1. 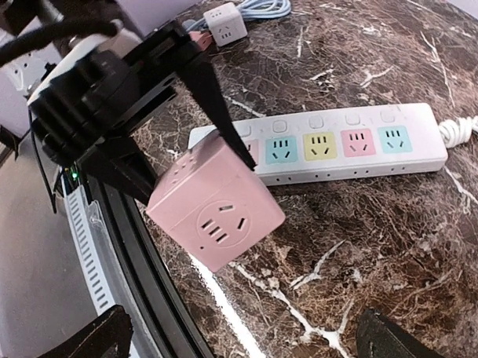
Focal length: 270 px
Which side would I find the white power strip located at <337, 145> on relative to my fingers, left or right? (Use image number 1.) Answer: right
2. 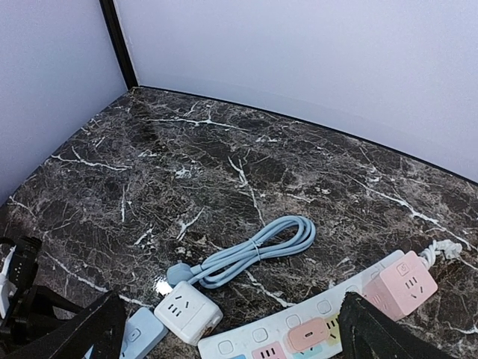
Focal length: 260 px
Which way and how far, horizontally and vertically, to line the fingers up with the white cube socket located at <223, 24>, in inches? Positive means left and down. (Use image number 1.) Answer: (1.4, -6.6)
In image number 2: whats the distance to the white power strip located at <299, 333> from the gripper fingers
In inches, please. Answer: 6.8
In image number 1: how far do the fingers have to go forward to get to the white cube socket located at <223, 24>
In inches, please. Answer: 16.1
